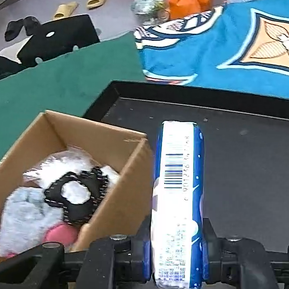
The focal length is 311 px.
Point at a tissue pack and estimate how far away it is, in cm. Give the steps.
Location: (178, 203)
Opposite edges: (152, 208), (202, 206)
Span in the image = sqrt((202 - 152)^2 + (208 - 206)^2) = 50 px
True span ≈ 1.8 cm
Distance from the camera = focal length * true span / span in the image = 311 * 1.8 / 50 = 11.2 cm
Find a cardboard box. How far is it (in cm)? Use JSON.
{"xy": [123, 203], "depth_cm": 26.2}
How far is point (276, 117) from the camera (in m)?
0.382
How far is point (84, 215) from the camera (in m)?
0.294
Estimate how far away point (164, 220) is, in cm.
10.5
